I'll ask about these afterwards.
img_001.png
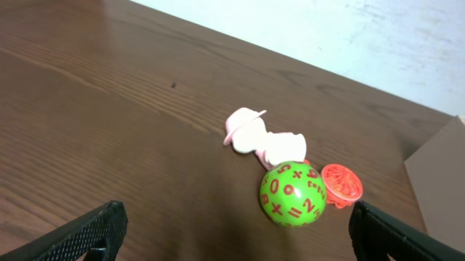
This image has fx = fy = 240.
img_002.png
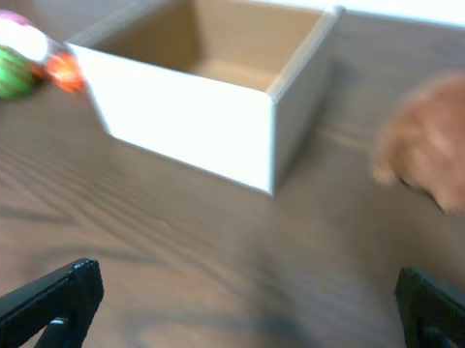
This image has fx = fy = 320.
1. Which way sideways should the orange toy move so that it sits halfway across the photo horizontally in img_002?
right
